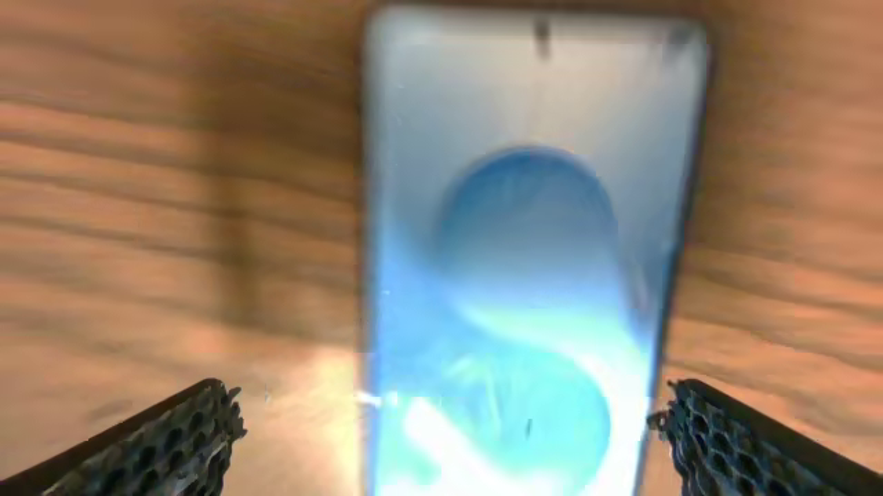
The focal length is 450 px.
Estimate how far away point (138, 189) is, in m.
0.11
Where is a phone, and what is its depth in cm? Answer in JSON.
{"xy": [534, 105], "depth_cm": 10.8}
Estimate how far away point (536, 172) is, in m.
0.11
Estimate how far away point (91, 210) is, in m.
0.11
